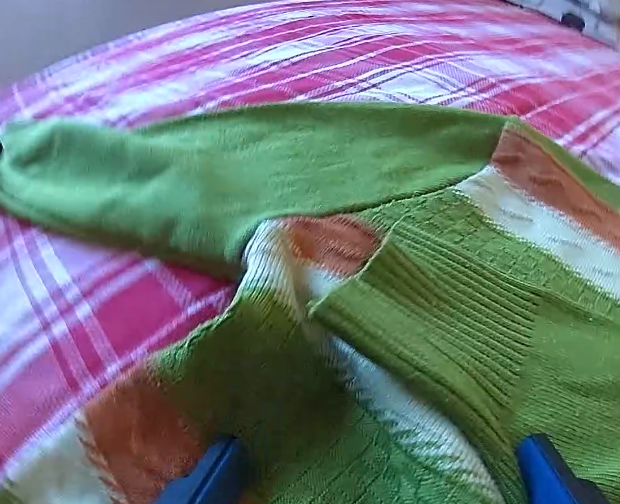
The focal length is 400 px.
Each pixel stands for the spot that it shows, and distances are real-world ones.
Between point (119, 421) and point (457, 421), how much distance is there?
9.9 cm

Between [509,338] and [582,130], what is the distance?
0.264 meters

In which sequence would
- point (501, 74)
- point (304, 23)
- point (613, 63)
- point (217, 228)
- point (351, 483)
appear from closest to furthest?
point (351, 483) → point (217, 228) → point (501, 74) → point (304, 23) → point (613, 63)

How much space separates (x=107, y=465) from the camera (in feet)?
0.307

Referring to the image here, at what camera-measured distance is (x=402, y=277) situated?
0.131 m

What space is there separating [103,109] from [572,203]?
0.362 m

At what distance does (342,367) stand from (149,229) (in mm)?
111

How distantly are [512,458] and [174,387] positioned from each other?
99 mm

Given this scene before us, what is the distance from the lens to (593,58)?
0.570 m

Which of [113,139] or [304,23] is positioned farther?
[304,23]

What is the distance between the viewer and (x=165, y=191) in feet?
0.591

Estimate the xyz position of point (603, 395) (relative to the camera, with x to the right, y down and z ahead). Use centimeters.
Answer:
(9.7, 4.4, 9.9)

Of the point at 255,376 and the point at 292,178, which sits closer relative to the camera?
the point at 255,376

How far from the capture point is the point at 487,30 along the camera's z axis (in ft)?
1.851

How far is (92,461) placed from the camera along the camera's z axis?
94mm

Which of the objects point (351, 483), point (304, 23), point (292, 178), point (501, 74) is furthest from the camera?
point (304, 23)

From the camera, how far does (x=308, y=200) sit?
0.174 m

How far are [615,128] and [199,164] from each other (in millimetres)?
377

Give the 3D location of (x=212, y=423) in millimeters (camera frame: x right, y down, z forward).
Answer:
(-29, 47, 103)

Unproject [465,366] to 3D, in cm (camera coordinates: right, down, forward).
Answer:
(4.6, 3.4, 10.9)

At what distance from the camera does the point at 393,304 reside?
12.4cm

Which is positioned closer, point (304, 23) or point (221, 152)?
point (221, 152)

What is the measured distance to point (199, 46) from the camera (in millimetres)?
428
